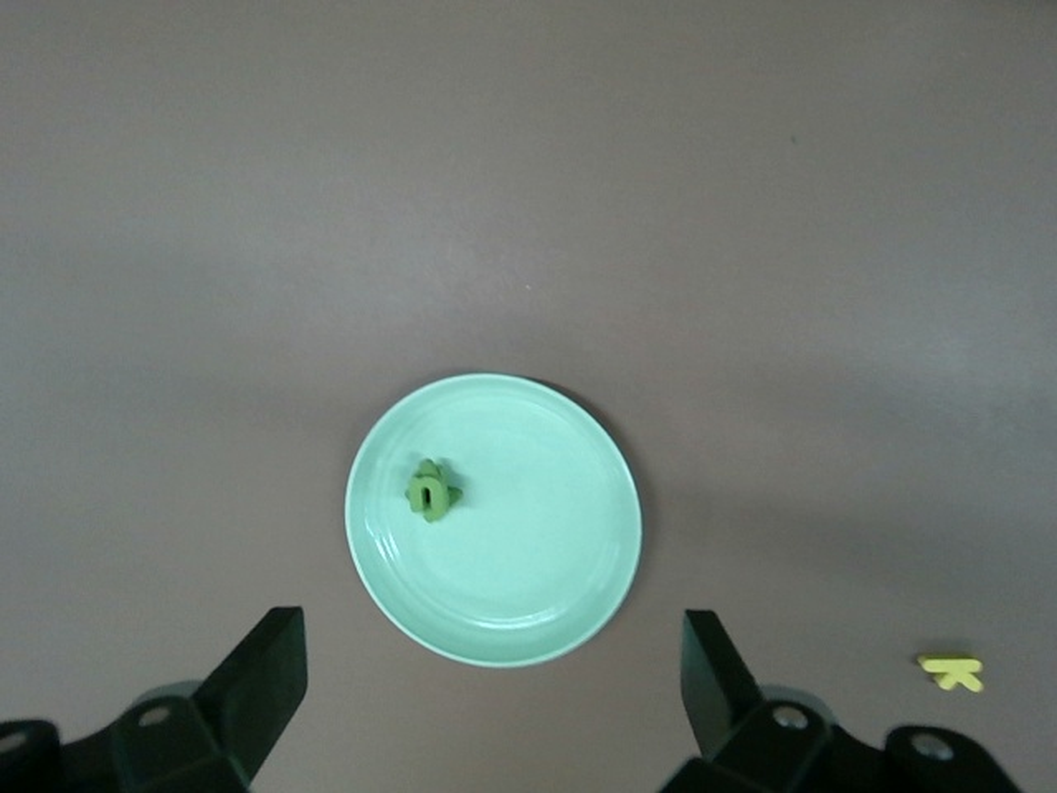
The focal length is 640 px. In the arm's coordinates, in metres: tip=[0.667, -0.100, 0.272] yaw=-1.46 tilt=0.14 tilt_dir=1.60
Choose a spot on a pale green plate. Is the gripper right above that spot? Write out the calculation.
Pale green plate: at (544, 562)
Where the gripper would land: (576, 464)
Gap right in the image ≈ -0.023 m
Gap up in the image ≈ -0.070 m
Image right, in the arm's axes = (cos(yaw), sin(yaw)) = (cos(-1.46), sin(-1.46)) = (0.111, -0.994)
Image up, in the arm's axes = (-sin(yaw), cos(yaw)) = (0.994, 0.111)
Move = gap right · image right + gap up · image up = -0.023 · (0.111, -0.994) + (-0.070) · (0.994, 0.111) = (-0.072, 0.015) m
Target = tip + move = (0.667, -0.100) + (-0.072, 0.015) = (0.595, -0.085) m
Distance to move = √((-0.072)² + 0.015²) = 0.074 m
Lined up (within 0.02 m)? 0.074 ≥ 0.02, so no
